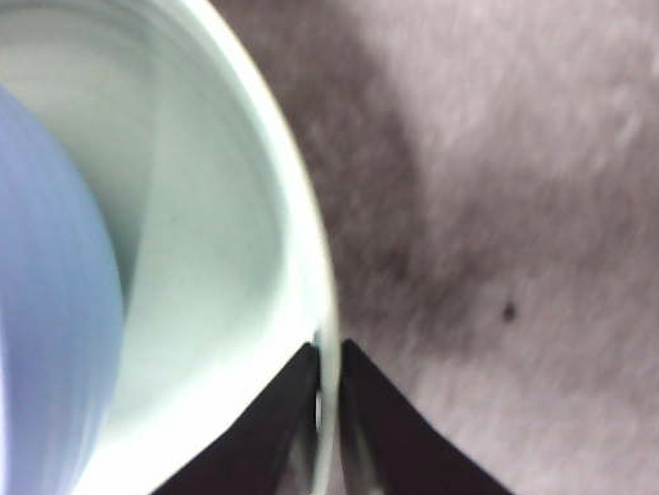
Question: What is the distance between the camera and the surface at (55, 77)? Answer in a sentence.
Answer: From the lens, the surface at (55, 77) is about 0.15 metres away.

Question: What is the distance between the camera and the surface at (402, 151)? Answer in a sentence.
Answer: From the lens, the surface at (402, 151) is about 0.13 metres away.

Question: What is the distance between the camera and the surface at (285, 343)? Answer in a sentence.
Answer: From the lens, the surface at (285, 343) is about 0.14 metres away.

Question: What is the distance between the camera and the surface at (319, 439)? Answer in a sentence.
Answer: From the lens, the surface at (319, 439) is about 0.11 metres away.

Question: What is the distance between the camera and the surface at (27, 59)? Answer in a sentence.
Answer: From the lens, the surface at (27, 59) is about 0.15 metres away.

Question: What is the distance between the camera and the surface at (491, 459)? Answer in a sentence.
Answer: From the lens, the surface at (491, 459) is about 0.13 metres away.

